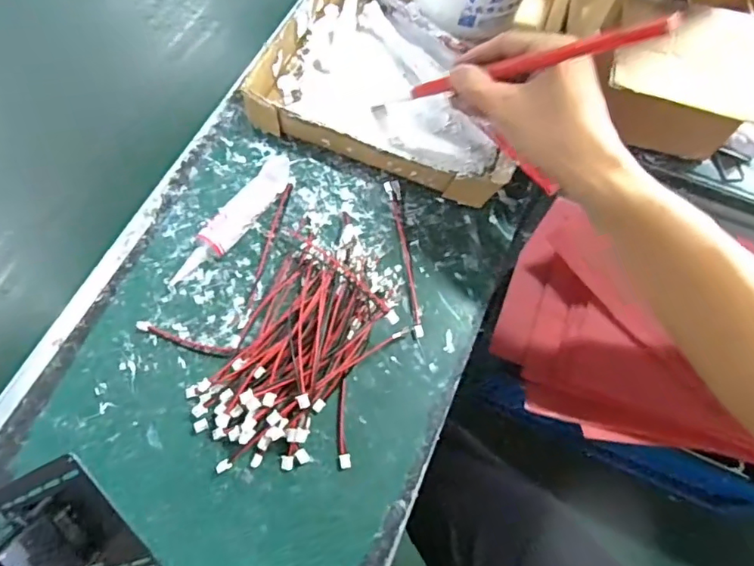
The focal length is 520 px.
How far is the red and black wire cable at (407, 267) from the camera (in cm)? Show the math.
Endpoints: (391, 179), (420, 338)
Actual span ≈ 12.9 cm
Span in the image = √((420 - 391)² + (338 - 179)²) = 162 px
Depth = focal length × actual span / span in the image = 520 × 12.9 / 162 = 41.4 cm
